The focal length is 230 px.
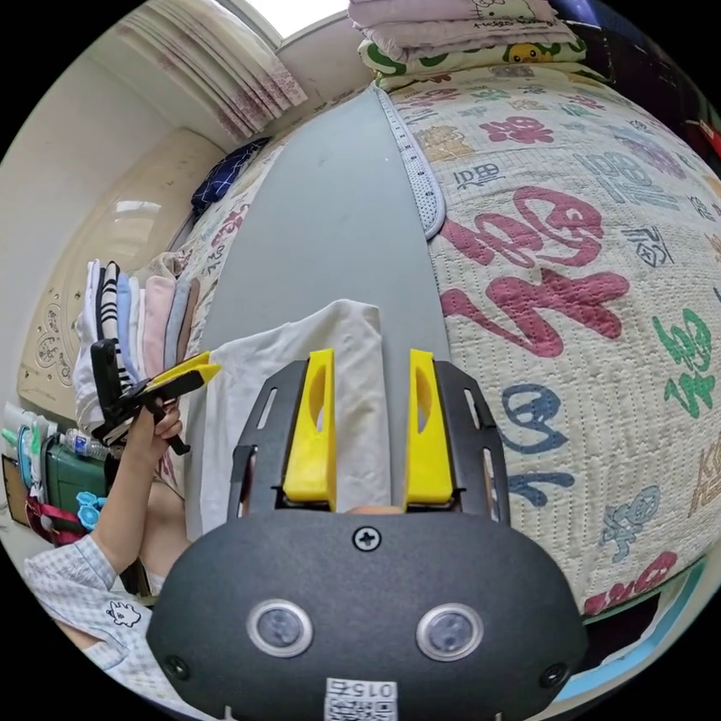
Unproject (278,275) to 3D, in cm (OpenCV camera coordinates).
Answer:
(-14.6, -14.9, 38.8)

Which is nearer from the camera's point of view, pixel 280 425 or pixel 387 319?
pixel 280 425

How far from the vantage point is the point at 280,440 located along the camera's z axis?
73 millimetres

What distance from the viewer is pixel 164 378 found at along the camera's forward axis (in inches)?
12.40

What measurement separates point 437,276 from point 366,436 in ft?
0.65

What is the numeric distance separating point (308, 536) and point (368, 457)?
6.41 inches

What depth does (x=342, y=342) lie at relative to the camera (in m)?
0.23

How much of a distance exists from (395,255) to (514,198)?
0.20 meters

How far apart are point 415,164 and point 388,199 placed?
120 mm

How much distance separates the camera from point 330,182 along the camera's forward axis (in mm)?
437

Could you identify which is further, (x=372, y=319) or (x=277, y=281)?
(x=277, y=281)

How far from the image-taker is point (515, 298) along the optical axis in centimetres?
21.8

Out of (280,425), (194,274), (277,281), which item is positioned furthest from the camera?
(194,274)

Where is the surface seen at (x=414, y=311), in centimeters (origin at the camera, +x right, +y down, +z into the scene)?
(5.8, -5.3, 24.3)

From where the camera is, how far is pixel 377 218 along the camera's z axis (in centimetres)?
32.3

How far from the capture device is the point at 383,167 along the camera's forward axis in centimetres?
37.2

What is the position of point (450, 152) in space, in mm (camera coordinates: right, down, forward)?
(168, -398, 325)

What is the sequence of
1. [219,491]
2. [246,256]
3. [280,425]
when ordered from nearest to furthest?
[280,425] → [219,491] → [246,256]

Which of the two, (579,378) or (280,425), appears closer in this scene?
(280,425)

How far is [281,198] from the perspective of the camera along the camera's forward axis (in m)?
0.53

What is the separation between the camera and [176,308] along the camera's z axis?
1.865 ft

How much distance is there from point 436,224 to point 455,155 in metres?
0.21

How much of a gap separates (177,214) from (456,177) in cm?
176.3
